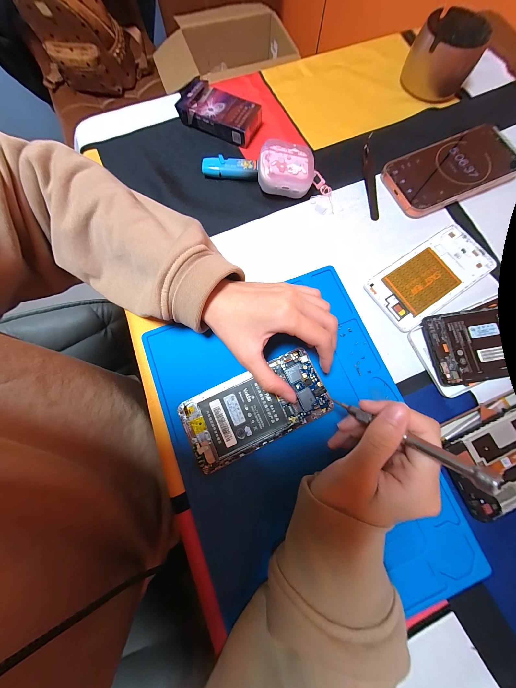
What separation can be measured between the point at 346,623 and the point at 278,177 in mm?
383

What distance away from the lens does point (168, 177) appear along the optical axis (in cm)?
28.3

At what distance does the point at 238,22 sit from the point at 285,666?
1.289 m

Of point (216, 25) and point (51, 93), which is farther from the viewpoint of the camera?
point (51, 93)

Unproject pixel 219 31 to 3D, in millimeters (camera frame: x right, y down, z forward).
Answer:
(-118, -952, 665)

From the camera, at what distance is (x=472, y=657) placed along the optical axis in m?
0.180

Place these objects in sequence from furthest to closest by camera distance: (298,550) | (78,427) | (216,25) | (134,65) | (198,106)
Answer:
(134,65) > (216,25) > (198,106) > (78,427) > (298,550)

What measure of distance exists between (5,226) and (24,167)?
0.058 m

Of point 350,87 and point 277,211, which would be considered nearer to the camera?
point 277,211

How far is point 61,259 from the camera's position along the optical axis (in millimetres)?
233

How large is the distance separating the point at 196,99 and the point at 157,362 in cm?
34.6

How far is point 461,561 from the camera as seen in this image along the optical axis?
0.191 metres

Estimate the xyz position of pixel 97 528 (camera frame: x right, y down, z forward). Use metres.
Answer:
(-0.189, 0.217, 0.256)

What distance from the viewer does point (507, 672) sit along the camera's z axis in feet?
0.583

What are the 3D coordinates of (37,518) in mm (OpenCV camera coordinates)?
(-198, 157, 196)

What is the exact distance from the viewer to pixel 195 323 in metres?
0.201

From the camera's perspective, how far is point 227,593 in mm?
187

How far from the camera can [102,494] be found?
273mm

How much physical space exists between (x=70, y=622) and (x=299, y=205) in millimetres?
428

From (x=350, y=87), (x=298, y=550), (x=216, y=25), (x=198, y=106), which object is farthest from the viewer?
(x=216, y=25)

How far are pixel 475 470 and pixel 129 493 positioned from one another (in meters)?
0.383

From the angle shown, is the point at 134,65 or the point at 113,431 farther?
the point at 134,65

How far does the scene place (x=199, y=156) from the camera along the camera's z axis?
294 mm
